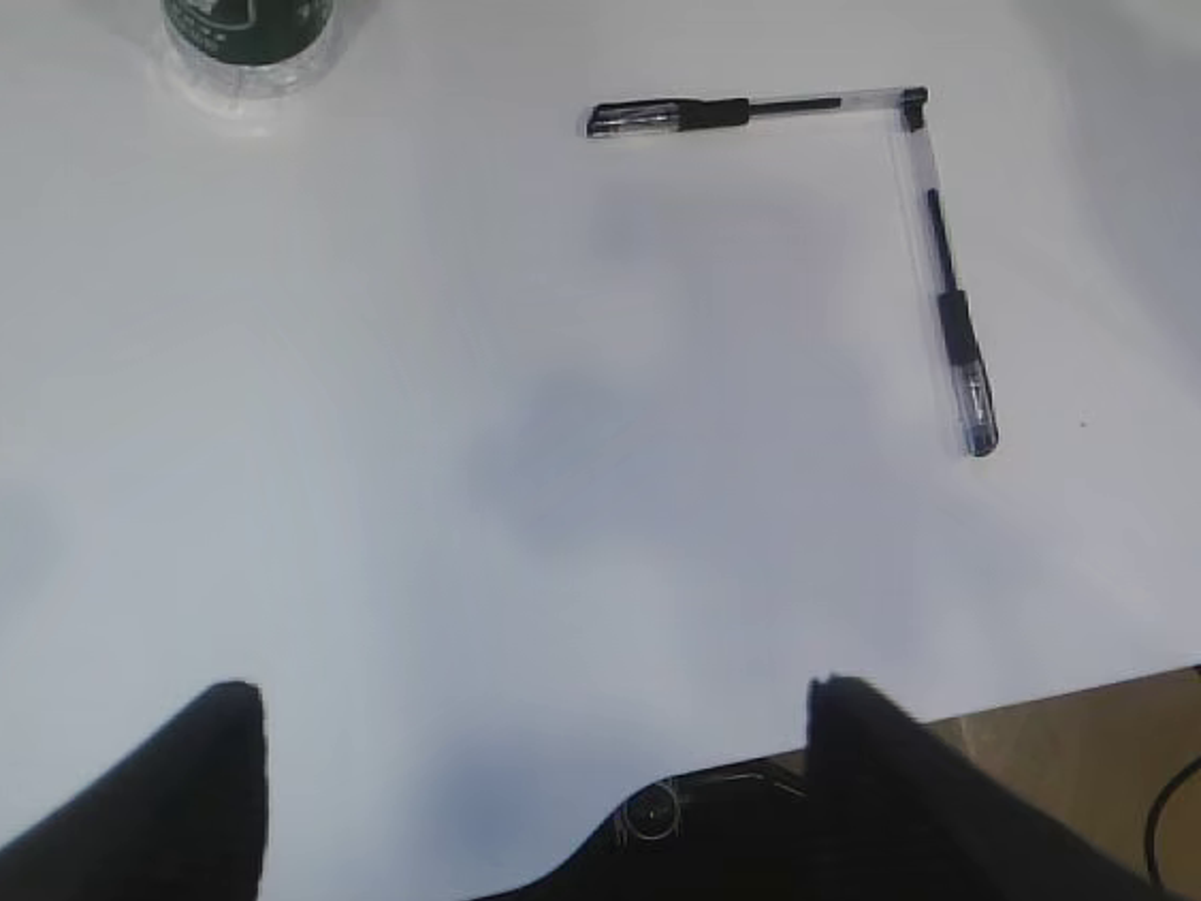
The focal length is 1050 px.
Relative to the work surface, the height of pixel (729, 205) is 0.0 in.
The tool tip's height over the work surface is 9.6 in.
